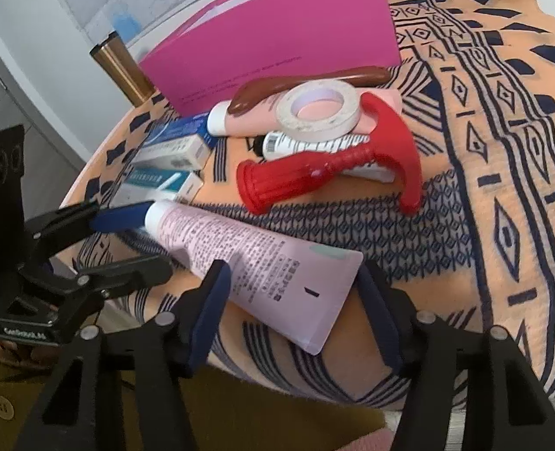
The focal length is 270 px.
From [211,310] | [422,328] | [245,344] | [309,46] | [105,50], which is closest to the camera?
[422,328]

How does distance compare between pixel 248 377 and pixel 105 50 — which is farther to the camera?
pixel 105 50

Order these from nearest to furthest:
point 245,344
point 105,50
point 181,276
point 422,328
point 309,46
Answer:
point 422,328 < point 245,344 < point 181,276 < point 309,46 < point 105,50

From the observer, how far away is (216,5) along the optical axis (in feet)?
1.176

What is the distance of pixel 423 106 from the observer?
16.1cm

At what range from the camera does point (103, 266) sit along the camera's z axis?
0.116 metres

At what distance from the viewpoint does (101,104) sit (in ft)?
2.777

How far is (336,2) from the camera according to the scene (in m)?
0.160

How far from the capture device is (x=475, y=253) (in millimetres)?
99

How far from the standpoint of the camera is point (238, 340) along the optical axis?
0.130 m

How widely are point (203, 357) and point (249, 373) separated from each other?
0.200 ft

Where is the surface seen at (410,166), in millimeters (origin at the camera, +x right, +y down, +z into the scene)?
(67, -29, 122)

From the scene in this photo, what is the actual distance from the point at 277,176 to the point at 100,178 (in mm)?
370

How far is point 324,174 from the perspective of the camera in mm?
146

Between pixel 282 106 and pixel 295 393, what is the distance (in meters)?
0.178

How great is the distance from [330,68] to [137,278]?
0.241m

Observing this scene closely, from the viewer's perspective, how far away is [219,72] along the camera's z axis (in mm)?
255

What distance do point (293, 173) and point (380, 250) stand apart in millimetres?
64

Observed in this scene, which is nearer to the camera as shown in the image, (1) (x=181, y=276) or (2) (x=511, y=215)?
(2) (x=511, y=215)

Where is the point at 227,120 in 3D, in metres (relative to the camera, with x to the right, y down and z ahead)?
(-0.044, -0.090, 0.217)

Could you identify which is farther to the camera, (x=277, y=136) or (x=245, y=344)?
(x=277, y=136)

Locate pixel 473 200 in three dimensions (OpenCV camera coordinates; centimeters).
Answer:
(10.0, -1.0, 11.0)

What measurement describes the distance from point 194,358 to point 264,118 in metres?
0.181
